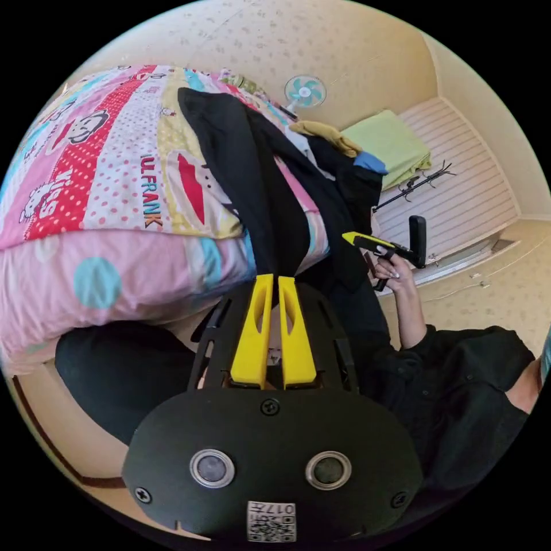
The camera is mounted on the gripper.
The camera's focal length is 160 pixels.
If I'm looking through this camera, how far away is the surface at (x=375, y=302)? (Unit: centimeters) 52.2
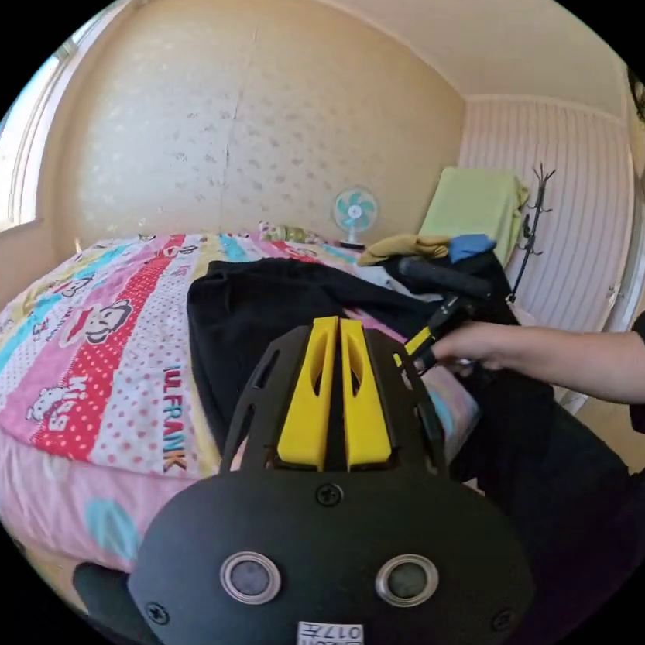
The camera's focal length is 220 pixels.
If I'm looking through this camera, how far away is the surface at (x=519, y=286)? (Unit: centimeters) 161.4
